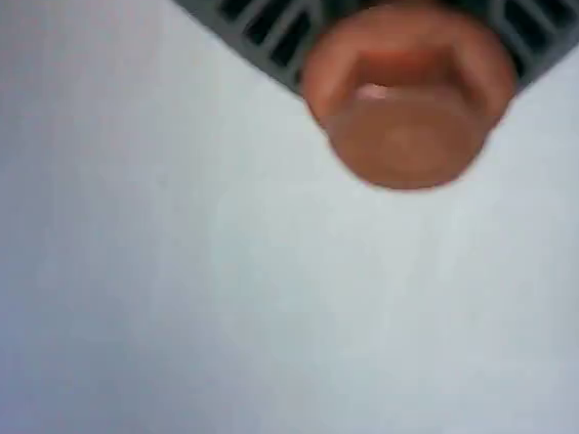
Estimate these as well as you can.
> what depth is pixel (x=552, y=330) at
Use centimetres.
28.2 centimetres
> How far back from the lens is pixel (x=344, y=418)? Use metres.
0.284 metres
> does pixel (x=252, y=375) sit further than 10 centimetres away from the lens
yep
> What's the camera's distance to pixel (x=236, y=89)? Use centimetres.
29.5 centimetres
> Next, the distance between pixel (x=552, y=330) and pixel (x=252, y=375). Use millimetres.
184 millimetres
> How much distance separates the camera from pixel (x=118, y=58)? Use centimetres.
29.6 centimetres
